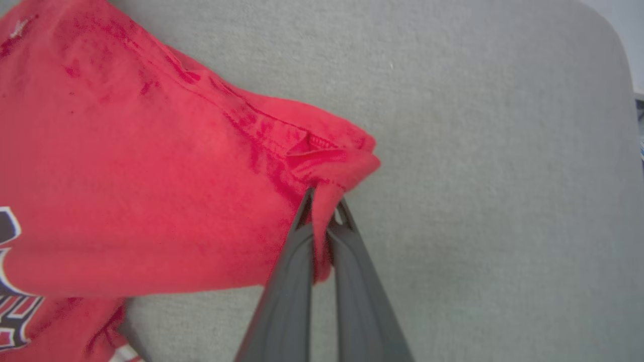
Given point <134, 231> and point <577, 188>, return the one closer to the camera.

point <134, 231>

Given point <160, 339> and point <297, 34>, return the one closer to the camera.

point <160, 339>

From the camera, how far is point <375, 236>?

17.5 cm

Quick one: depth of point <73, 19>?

17.7 cm

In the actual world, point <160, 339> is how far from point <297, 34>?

24.7 cm

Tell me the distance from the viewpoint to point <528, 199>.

18.8 cm

